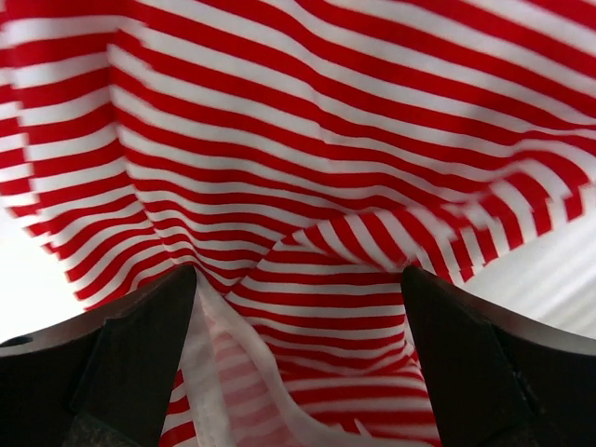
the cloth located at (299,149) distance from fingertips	5 centimeters.
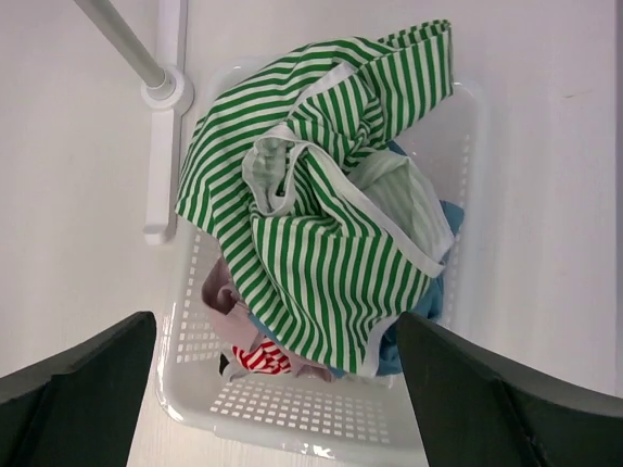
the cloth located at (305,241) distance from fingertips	17 centimeters.
